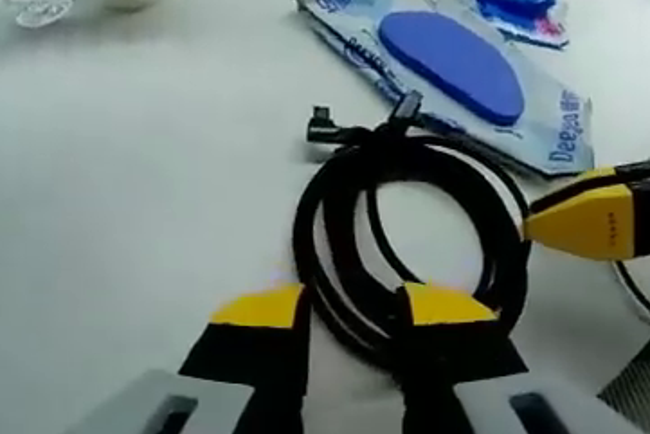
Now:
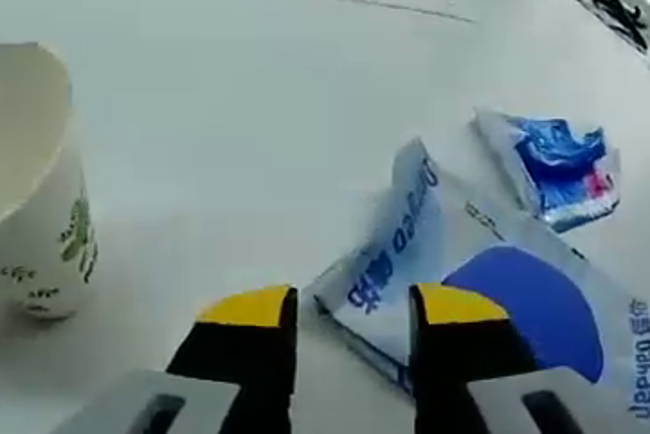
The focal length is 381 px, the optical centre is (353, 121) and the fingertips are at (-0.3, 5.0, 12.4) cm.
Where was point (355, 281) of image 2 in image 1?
out of view
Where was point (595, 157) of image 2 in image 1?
[544, 3]
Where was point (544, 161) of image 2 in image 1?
out of view
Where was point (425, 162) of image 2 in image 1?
out of view
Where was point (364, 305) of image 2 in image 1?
[328, 8]
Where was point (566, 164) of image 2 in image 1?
out of view
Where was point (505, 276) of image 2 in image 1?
[435, 27]
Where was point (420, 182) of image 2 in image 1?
out of view
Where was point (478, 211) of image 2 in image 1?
out of view
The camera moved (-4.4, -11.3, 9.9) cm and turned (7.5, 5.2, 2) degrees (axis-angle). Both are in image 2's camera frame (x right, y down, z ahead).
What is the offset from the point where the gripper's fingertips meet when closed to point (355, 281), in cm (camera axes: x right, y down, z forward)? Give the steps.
Same point in image 1: out of view, so can't triangulate
Depth: about 14.2 cm
Right of the camera: about 0.1 cm
Down from the camera: about 6.4 cm
From the fingertips = (right, down, depth) - fingertips = (0.1, 6.4, 14.2) - (-0.3, 5.0, 12.4) = (0.4, 1.4, 1.8) cm
Is that point where the fingertips would close? no
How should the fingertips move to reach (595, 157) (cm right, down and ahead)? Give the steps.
Same point in image 1: (544, 3)
Lens distortion: too large to triangulate
Depth: about 27.6 cm
Right of the camera: about 20.6 cm
Down from the camera: about 3.1 cm
From the fingertips = (right, down, depth) - fingertips = (20.6, 3.1, 27.6) - (-0.3, 5.0, 12.4) = (20.9, -1.9, 15.2) cm
Is that point where the fingertips would close? no
